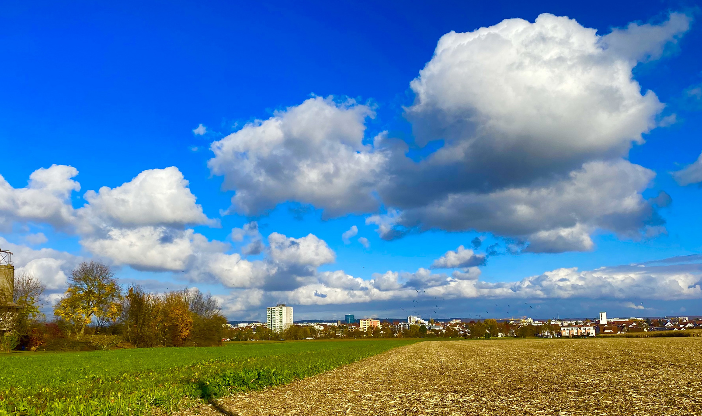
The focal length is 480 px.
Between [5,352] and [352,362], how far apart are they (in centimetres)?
4556

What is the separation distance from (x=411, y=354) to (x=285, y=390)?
27.8 metres

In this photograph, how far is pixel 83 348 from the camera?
6572 cm

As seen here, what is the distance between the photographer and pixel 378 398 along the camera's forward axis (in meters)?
14.7

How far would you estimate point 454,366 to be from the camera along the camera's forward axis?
87.8 feet

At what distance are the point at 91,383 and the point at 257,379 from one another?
6199mm

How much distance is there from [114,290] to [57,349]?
12324 millimetres

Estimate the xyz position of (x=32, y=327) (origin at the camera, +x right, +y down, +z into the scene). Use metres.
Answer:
(-43.26, 16.29, 63.19)

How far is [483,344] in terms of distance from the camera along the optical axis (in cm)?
6727

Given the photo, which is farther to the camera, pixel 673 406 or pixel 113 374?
pixel 113 374

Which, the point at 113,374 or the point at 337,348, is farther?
the point at 337,348

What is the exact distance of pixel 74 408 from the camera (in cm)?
1052

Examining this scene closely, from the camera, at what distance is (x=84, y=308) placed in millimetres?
71531

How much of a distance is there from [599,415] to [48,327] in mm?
79404

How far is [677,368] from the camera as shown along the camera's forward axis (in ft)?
68.6

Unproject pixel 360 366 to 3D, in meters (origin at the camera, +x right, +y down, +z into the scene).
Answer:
(0.59, 9.66, 28.89)

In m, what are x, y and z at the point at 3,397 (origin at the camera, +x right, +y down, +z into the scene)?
(-10.38, 5.66, 13.83)

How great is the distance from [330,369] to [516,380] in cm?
1119

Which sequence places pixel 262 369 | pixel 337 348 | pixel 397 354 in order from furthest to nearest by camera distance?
1. pixel 337 348
2. pixel 397 354
3. pixel 262 369

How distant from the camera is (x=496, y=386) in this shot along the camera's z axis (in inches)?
644

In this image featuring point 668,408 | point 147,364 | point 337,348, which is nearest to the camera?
point 668,408

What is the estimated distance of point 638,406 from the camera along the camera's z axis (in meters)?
11.6

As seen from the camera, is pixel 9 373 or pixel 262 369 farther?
pixel 9 373
